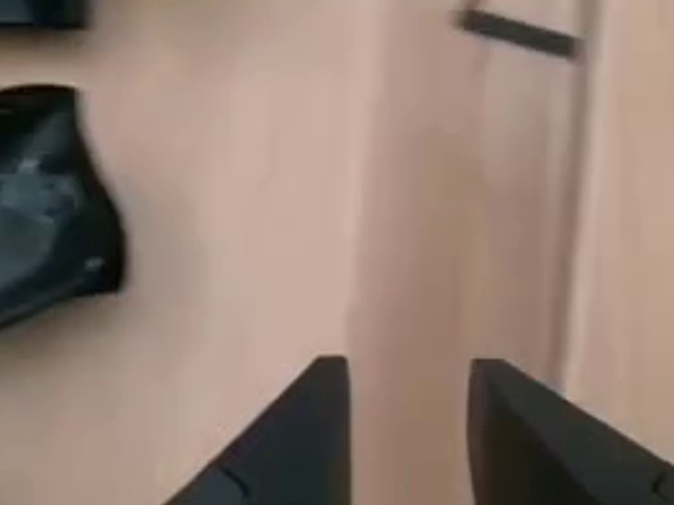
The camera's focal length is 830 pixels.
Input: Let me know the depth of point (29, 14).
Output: ~34.6 cm
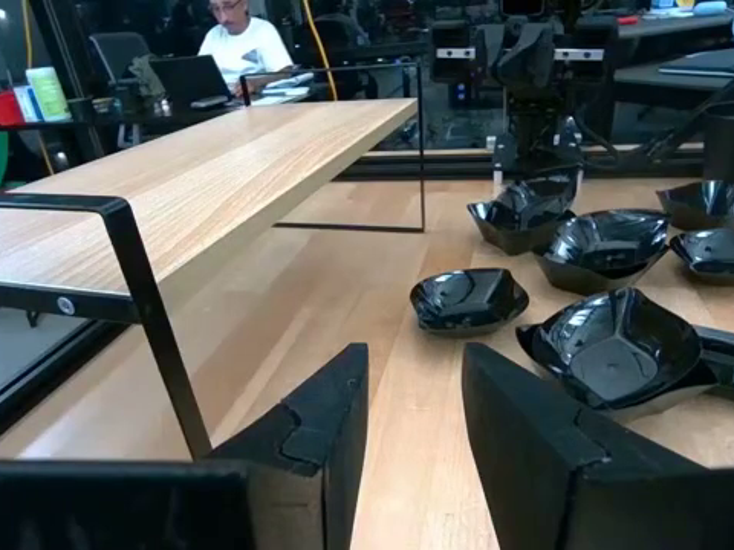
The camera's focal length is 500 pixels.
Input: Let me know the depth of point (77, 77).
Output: ~236.6 cm
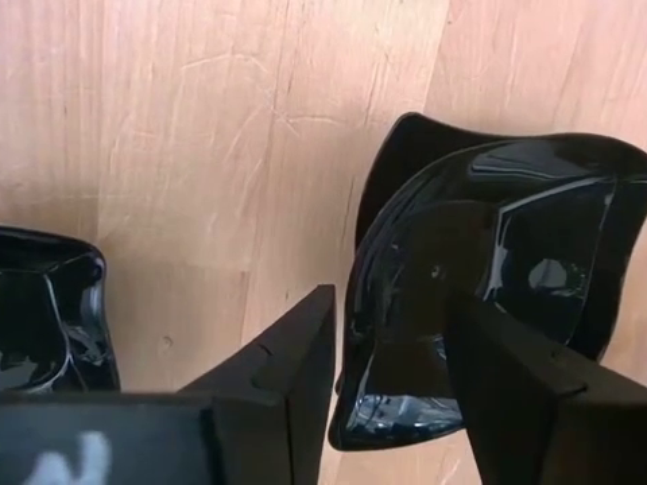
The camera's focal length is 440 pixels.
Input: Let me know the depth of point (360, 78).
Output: ~13.4 cm
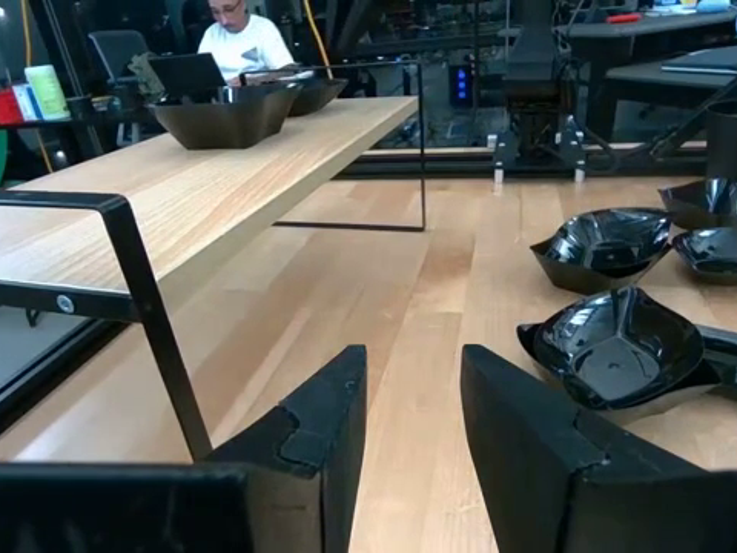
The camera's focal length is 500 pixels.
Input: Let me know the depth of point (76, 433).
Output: ~32.0 cm
